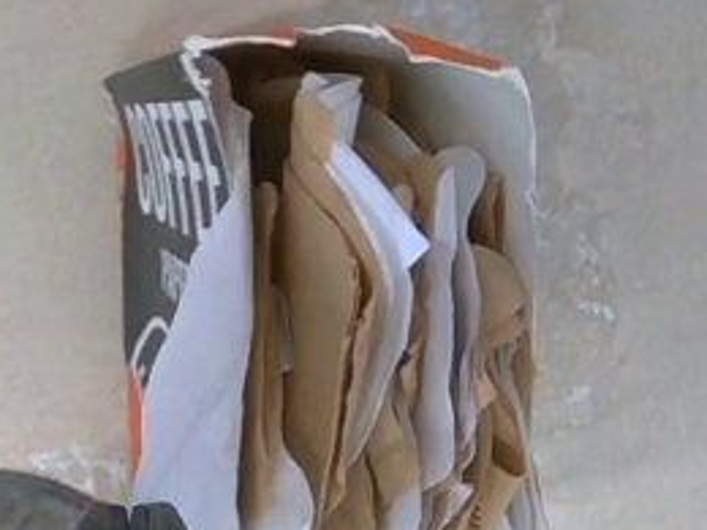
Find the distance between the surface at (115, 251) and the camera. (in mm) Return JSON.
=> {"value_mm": 324}
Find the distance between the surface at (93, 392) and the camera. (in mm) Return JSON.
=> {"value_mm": 328}
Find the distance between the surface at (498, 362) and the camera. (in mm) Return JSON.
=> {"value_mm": 209}
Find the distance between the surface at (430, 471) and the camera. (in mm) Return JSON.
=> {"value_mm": 200}
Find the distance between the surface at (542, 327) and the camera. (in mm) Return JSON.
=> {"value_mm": 347}
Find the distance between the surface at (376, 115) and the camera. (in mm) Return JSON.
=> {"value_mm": 219}
